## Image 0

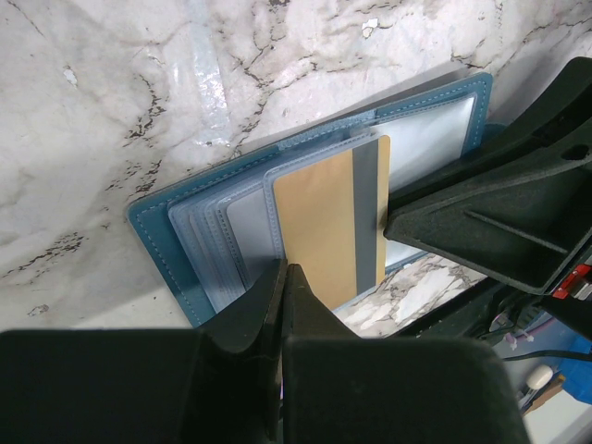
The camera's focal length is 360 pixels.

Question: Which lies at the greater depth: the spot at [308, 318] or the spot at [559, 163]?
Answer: the spot at [559, 163]

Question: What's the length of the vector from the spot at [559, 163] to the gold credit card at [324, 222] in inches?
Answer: 4 inches

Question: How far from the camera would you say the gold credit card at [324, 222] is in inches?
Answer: 6 inches

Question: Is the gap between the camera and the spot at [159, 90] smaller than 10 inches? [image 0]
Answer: yes

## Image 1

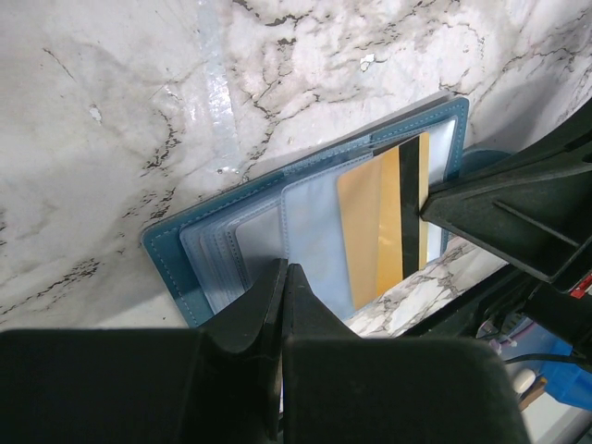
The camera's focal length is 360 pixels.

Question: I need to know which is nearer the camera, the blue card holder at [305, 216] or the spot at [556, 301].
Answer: the blue card holder at [305, 216]

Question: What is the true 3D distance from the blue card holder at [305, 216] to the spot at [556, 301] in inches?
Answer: 14 inches

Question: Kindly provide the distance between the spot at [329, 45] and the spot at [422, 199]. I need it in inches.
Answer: 4 inches

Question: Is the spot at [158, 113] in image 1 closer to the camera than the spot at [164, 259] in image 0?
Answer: yes

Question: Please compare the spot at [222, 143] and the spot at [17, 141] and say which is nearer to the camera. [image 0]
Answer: the spot at [17, 141]

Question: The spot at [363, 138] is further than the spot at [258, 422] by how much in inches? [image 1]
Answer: 4 inches

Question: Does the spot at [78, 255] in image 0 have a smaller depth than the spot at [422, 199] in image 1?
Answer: yes

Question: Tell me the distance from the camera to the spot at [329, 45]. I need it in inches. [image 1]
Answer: 5 inches

